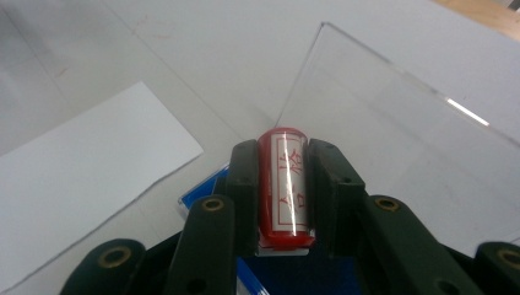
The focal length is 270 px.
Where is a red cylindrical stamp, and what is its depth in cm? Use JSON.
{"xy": [286, 236], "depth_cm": 7.9}
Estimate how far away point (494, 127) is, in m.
0.226
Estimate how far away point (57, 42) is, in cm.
27.7
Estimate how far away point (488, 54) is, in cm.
27.3
